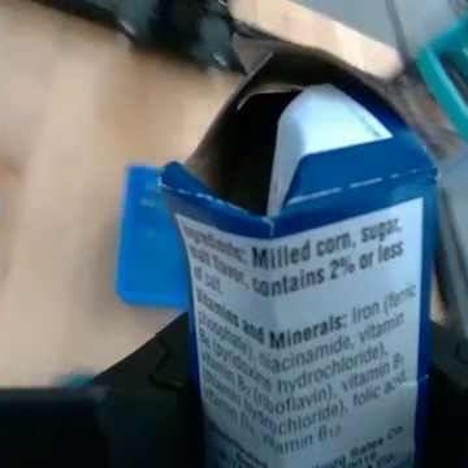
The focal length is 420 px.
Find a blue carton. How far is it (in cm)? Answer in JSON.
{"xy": [310, 258], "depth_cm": 4.9}
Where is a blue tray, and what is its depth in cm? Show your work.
Pixel: (151, 277)
Edges: (152, 168), (152, 304)
Apparent size = 304 - 168 = 136 px
Real size ≈ 11.4 cm
Distance = focal length · real size / apparent size = 420 · 11.4 / 136 = 35.2 cm
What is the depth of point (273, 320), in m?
0.049
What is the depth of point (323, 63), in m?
0.065
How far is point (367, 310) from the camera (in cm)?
5.4
